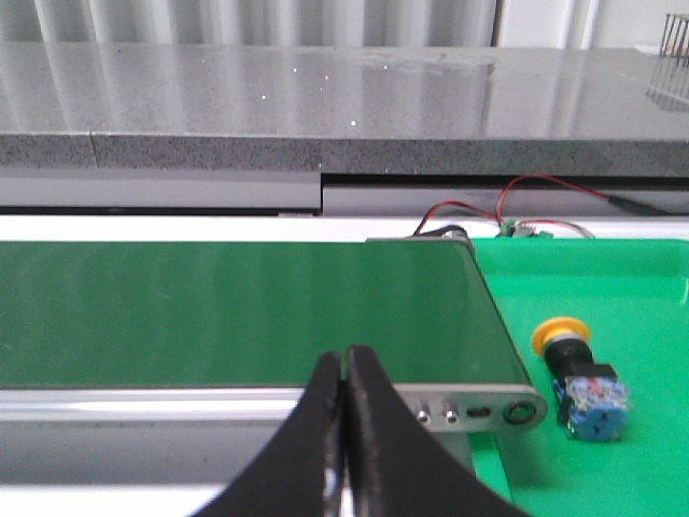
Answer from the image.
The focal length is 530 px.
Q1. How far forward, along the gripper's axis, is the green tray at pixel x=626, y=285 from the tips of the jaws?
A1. About 32.4 cm

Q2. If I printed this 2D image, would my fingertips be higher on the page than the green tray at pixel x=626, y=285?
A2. No

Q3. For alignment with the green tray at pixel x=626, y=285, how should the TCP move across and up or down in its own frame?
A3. Right 24.0 cm / down 12.3 cm

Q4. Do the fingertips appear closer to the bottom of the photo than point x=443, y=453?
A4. No

